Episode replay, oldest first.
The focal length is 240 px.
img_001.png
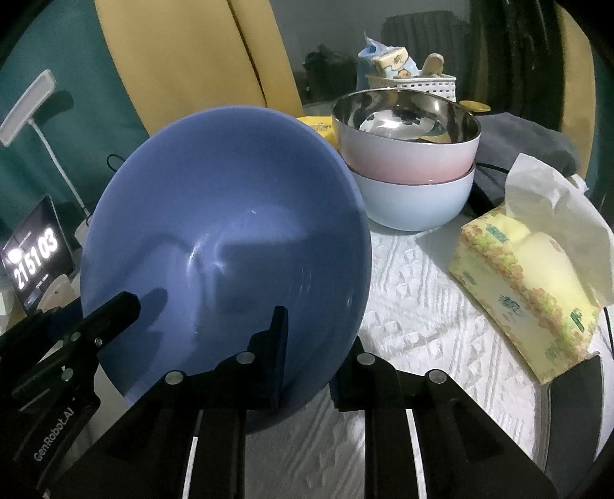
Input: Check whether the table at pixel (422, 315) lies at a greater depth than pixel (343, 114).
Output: nope
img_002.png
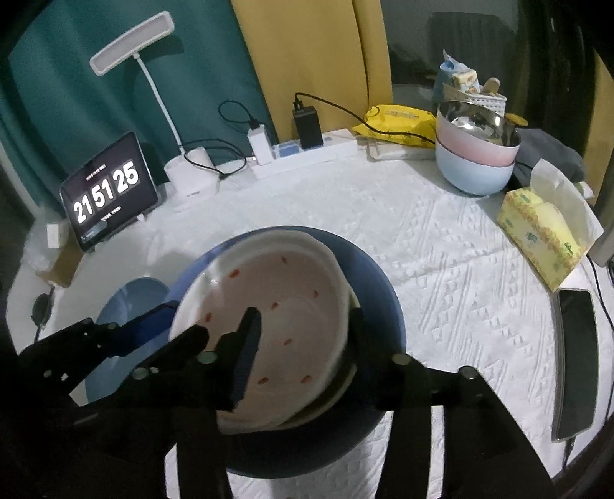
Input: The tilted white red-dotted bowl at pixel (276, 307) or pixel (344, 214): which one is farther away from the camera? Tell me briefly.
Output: Looks like pixel (344, 214).
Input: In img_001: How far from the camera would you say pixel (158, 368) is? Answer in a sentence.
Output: It's roughly 116 mm from the lens.
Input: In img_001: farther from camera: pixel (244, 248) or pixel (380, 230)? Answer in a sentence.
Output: Pixel (380, 230) lies farther out.
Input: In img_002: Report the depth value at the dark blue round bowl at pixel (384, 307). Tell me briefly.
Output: Close to 124 mm.
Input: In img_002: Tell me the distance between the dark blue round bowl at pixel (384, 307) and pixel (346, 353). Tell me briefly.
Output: About 40 mm apart.
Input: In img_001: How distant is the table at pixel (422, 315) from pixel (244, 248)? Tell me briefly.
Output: Somewhere around 134 mm.
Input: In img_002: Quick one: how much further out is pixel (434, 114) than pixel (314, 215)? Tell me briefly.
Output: Estimated 74 mm.
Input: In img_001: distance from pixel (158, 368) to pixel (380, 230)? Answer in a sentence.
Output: My estimate is 210 mm.
